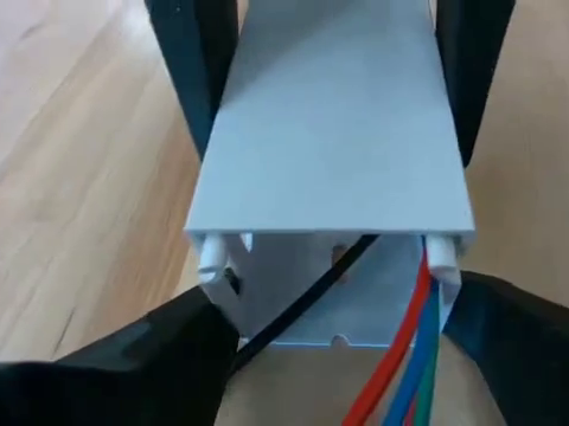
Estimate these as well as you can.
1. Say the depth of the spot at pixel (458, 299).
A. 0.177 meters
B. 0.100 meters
B
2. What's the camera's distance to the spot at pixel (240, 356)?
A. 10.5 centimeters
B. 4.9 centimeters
A
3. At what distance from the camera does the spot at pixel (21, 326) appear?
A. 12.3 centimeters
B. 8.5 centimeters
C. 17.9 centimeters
A
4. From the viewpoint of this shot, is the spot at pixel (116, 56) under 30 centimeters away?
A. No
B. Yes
B
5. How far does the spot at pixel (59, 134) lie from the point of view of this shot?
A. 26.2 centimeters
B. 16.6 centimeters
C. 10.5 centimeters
B
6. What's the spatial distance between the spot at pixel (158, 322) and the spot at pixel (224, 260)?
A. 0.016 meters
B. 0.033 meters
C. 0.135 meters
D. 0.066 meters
A
